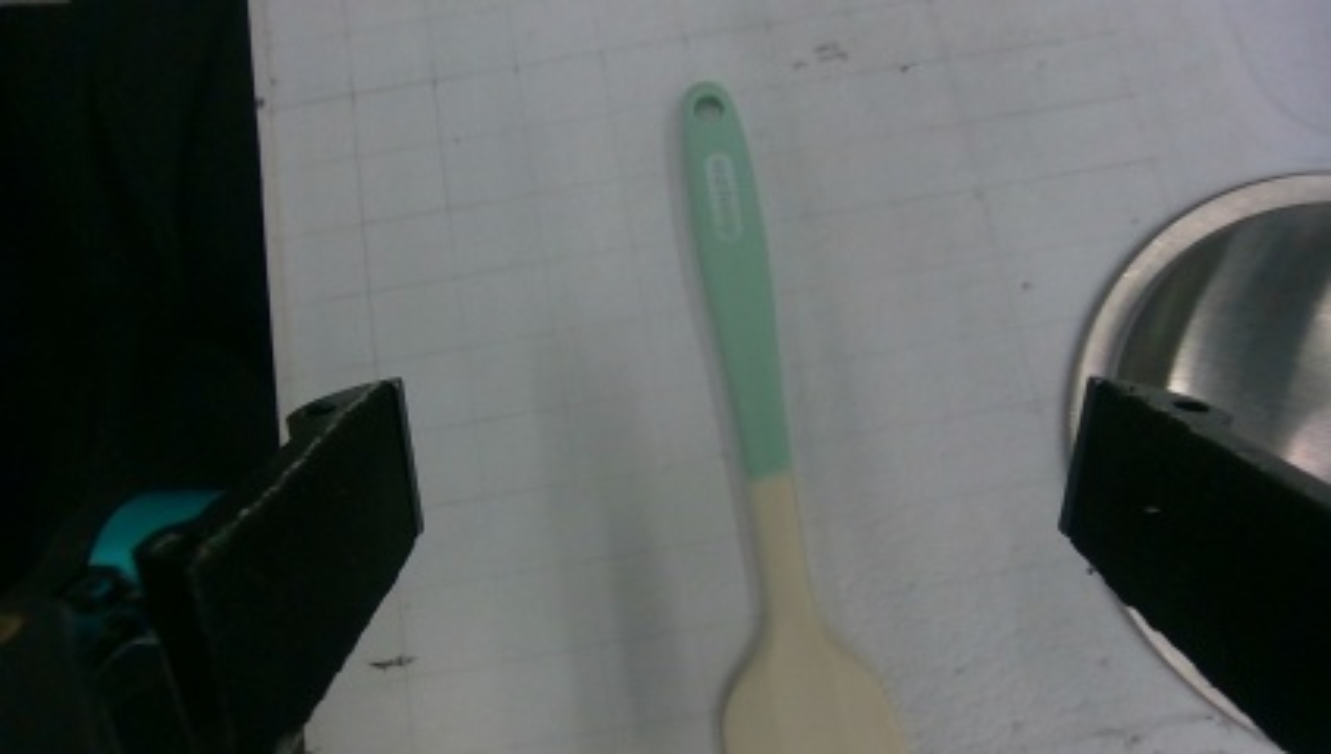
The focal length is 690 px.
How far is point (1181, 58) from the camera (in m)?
0.19
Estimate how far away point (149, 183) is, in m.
0.34
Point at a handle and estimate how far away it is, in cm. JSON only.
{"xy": [726, 237], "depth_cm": 18.2}
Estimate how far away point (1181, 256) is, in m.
0.18
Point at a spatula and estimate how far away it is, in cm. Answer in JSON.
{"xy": [805, 705], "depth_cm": 16.3}
